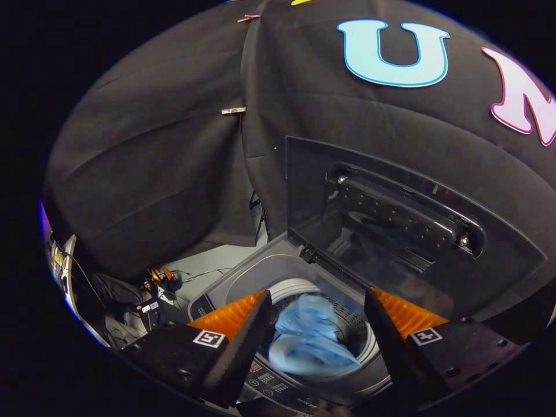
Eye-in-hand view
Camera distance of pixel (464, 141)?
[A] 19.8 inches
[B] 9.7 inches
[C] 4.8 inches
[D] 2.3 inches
B

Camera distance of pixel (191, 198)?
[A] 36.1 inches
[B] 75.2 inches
A

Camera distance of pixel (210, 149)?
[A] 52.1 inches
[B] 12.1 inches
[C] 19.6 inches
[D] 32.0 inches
D

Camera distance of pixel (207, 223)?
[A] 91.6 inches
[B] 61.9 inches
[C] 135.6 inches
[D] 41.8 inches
D

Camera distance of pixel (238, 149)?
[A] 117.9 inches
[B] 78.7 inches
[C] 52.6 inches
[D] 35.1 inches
D

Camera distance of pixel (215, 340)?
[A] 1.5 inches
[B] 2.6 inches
B

